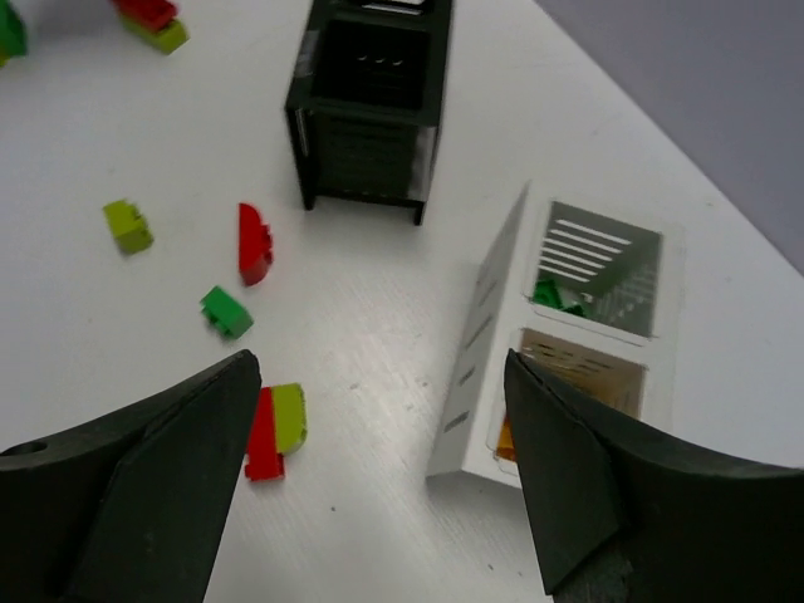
Measured from the gripper's fingertips, the farther of the small green plastic brick at 289,396 and the green lego at 221,310 is the green lego.
Vertical direction in the photo, the white container at 616,263 to the small green plastic brick at 289,396: down.
Horizontal move in the image needed to bring the small green plastic brick at 289,396 to the white container at 616,263: right.
